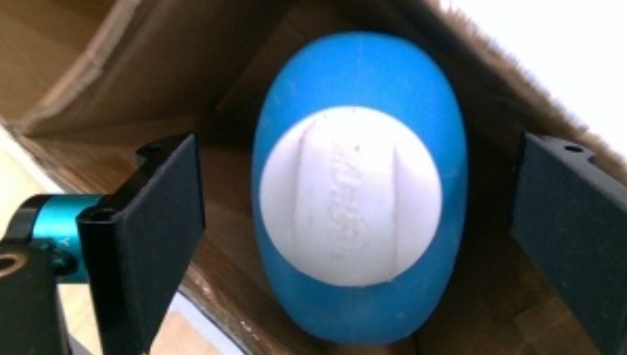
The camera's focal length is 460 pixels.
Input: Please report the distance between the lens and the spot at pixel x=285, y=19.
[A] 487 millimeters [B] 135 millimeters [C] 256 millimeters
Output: C
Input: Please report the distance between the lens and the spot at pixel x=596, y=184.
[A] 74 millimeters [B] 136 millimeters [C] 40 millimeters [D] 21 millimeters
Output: A
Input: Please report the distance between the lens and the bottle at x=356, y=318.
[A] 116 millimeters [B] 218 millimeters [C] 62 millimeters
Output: A
